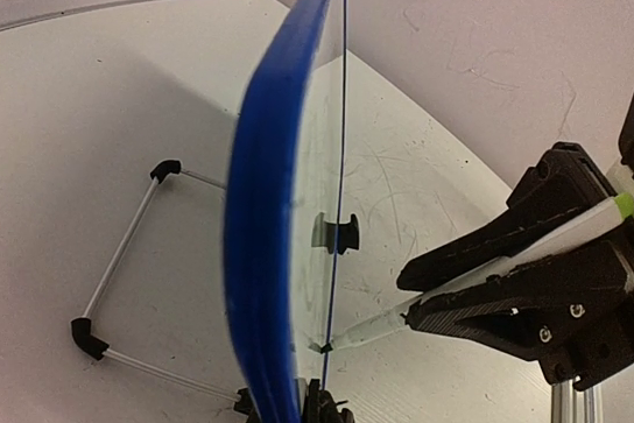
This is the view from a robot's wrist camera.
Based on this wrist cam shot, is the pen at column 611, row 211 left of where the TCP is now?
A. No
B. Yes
A
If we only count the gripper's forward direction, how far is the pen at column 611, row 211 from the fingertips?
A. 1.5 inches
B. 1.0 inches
A
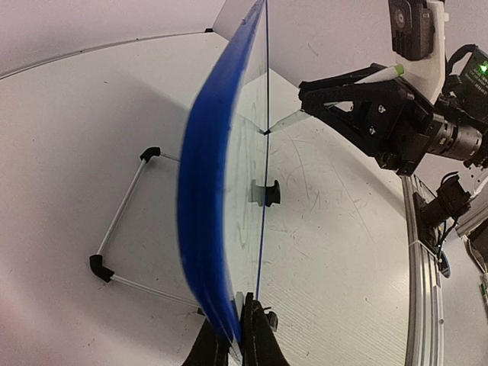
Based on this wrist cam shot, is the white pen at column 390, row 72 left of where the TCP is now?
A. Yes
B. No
B
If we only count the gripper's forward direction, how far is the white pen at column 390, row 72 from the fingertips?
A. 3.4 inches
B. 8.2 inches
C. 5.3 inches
C
